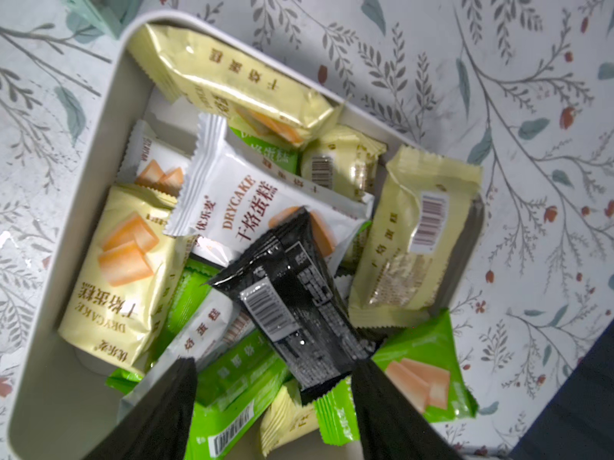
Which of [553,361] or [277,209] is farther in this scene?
[553,361]

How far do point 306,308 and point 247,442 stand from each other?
104 millimetres

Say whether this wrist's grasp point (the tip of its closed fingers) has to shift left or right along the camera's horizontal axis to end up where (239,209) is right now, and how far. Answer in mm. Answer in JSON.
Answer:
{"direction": "left", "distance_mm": 18}

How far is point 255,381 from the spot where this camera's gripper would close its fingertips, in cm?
3.9

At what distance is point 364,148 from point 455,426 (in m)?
0.278

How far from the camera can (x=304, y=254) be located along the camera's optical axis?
0.348ft

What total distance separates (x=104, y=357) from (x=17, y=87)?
0.130 m

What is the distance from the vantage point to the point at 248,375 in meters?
0.122

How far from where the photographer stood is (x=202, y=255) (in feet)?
0.438

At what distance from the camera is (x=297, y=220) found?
10.7cm

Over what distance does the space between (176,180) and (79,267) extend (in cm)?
5.9

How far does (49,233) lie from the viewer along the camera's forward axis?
12.6cm

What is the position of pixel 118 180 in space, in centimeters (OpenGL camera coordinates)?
(-9.3, 2.3, -11.6)

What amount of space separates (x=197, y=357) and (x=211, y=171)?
0.078 meters

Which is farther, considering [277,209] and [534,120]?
[534,120]

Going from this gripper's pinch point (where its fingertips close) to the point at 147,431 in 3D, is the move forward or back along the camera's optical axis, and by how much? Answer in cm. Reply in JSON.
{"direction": "back", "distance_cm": 3.6}

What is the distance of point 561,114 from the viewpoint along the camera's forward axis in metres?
0.233

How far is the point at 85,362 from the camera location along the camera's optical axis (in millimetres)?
143

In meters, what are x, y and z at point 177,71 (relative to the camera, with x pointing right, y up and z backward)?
(-0.049, 0.056, -0.091)

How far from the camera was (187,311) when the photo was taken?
0.132 m

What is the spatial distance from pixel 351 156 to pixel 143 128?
0.351 ft

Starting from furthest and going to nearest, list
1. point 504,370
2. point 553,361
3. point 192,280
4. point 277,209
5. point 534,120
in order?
point 553,361
point 504,370
point 534,120
point 192,280
point 277,209

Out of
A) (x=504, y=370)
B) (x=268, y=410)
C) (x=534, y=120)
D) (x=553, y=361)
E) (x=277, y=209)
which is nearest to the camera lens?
(x=277, y=209)

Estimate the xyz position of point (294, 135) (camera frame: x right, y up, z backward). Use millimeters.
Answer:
(-6, 40, -117)

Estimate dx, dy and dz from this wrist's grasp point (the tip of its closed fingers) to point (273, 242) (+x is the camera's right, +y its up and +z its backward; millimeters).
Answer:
(-4, 44, -10)

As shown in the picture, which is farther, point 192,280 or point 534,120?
point 534,120

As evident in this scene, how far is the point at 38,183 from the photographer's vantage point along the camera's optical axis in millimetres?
120
